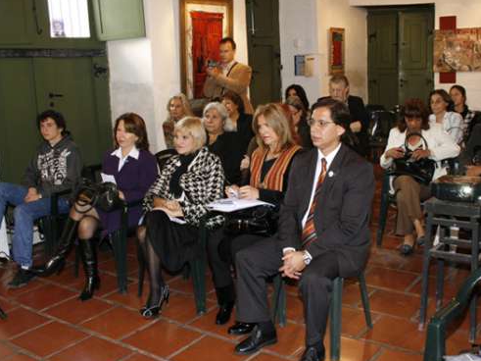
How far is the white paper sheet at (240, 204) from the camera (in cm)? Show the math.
Opposite edges: (206, 205), (274, 205)
Physical size ≈ 39.0 cm
Apparent size = 274 − 206 = 68 px
Focal length ≈ 590 px
Distance = focal length × physical size / apparent size = 590 × 39.0 / 68 = 338.4 cm
